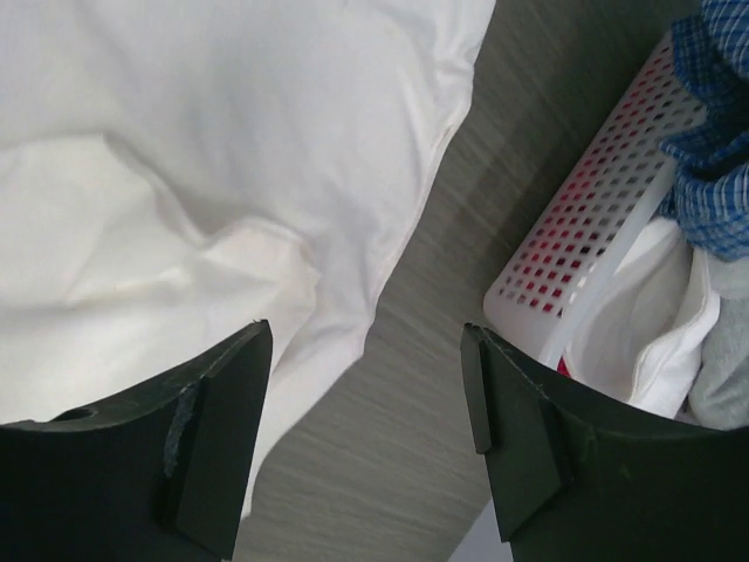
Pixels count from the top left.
Q1. Would you say the holey basket located at (542, 295) is less than 100 millimeters from the gripper's fingertips? Return JSON.
A1. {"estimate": false}

Q2. Which way is the blue-checked shirt located at (708, 198) from the fingertips, left or right, and how far in millimeters? Return JSON. Count right as positive.
A2. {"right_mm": 148}

Q3. In gripper-forward terms, how far away is the blue-checked shirt located at (708, 198) from the tips in millimeters? Return JSON.
A3. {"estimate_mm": 74}

